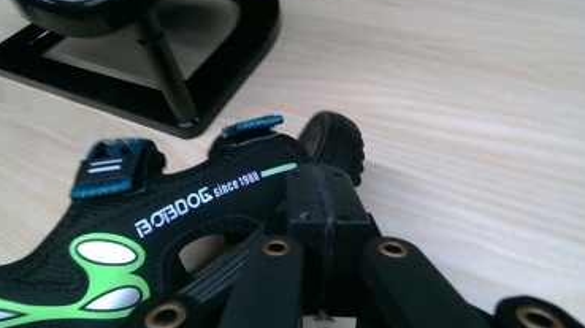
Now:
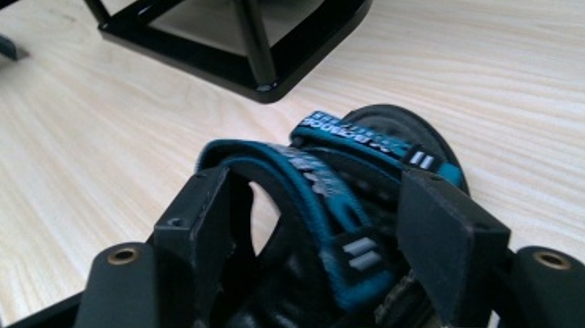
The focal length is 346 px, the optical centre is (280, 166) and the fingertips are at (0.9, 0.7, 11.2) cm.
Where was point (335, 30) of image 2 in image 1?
[249, 58]
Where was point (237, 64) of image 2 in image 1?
[153, 100]
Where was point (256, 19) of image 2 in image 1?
[168, 61]
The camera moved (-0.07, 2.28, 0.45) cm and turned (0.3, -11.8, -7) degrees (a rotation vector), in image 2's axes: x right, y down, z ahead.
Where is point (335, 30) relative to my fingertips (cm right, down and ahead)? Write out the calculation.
Same point in image 1: (249, 58)
Lens distortion: small
Without the rotation = (249, 58) rotated by (-0.3, 11.8, 7) degrees = (334, 61)
Parallax in y = 61 − 30 = 31 px
Pixels from centre = 61 − 166 = -105 px
Depth = (focal length × move down − pixels from centre × move ahead) / parallax = (346 × 2.28 − (-105) × 0.45) / 31 = (788.88 − (-47.25)) / 31 = 836.13 / 31 = 27.0 cm
Right of the camera = (x − centre x) × depth / focal length = (335 − 280) × 27.0 / 346 = 4.3 cm
Down from the camera = (y − centre y) × depth / focal length = (30 − 166) × 27.0 / 346 = -10.6 cm
Offset = (right, down, depth) − fingertips = (4.3, -10.6, 27.0) − (0.9, 0.7, 11.2) = (3.4, -11.3, 15.8) cm
Between the fingers? no
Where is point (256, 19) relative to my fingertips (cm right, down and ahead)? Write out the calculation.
Same point in image 1: (168, 61)
Lens distortion: small
Without the rotation = (168, 61) rotated by (-0.3, 11.8, 7) degrees = (255, 59)
Parallax in y = 59 − 19 = 40 px
Pixels from centre = 59 − 166 = -107 px
Depth = (focal length × move down − pixels from centre × move ahead) / parallax = (346 × 2.28 − (-107) × 0.45) / 40 = (788.88 − (-48.15)) / 40 = 837.03 / 40 = 20.9 cm
Right of the camera = (x − centre x) × depth / focal length = (256 − 280) × 20.9 / 346 = -1.4 cm
Down from the camera = (y − centre y) × depth / focal length = (19 − 166) × 20.9 / 346 = -8.9 cm
Offset = (right, down, depth) − fingertips = (-1.4, -8.9, 20.9) − (0.9, 0.7, 11.2) = (-2.3, -9.6, 9.7) cm
Between the fingers? no
